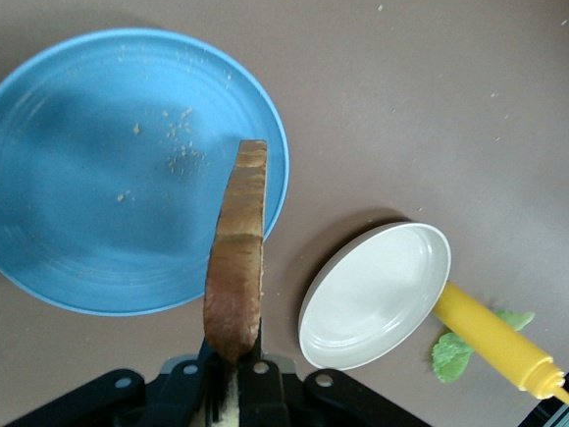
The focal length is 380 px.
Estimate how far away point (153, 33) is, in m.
0.21
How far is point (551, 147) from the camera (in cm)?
46.8
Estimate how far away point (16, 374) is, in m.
0.30
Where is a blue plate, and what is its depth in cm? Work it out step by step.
Pixel: (99, 154)
Opposite edges: (5, 276), (238, 63)
Apparent size = √((238 - 5)² + (276 - 63)²) = 316 px
Actual size ≈ 19.3 cm
Distance from the camera = focal length · actual size / apparent size = 380 · 19.3 / 316 = 23.2 cm
